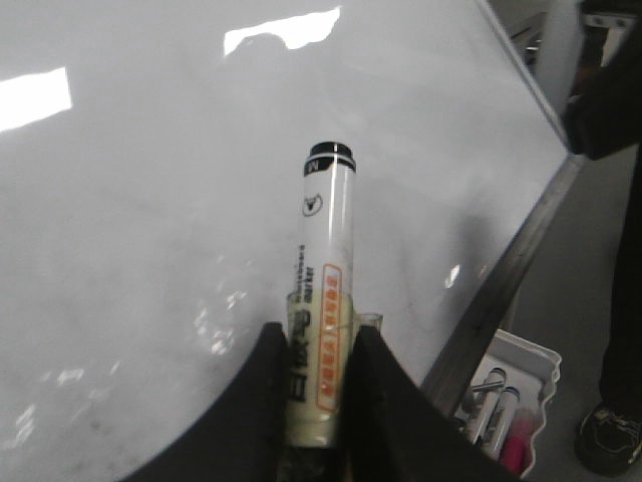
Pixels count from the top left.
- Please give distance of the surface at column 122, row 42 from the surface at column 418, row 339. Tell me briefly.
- Approximately 0.180 metres.
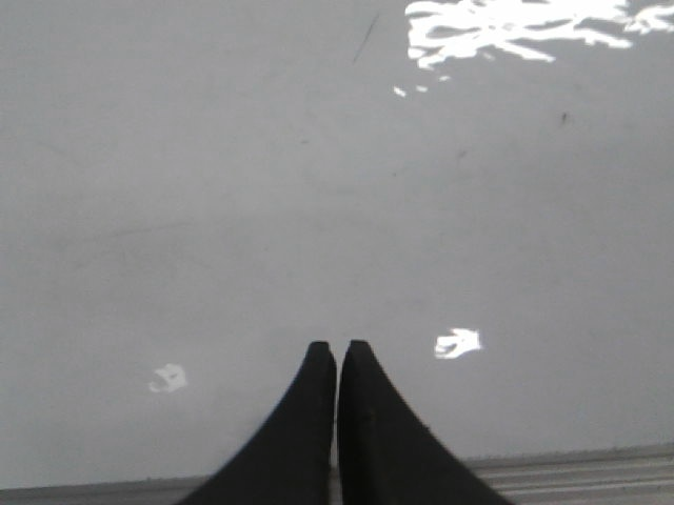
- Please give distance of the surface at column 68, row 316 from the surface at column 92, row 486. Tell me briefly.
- Approximately 0.054 metres.
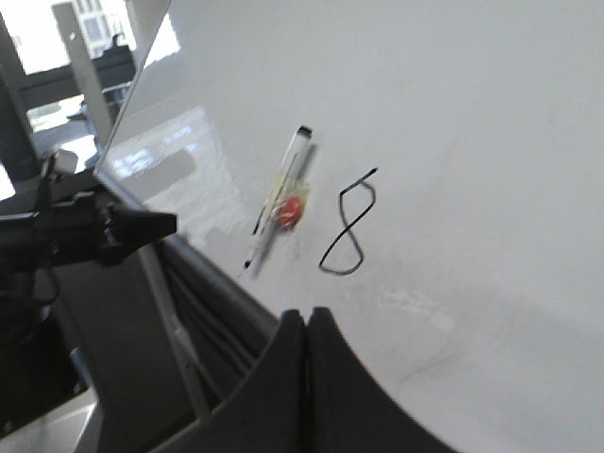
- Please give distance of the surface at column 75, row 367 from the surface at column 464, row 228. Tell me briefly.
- Approximately 0.459 metres.
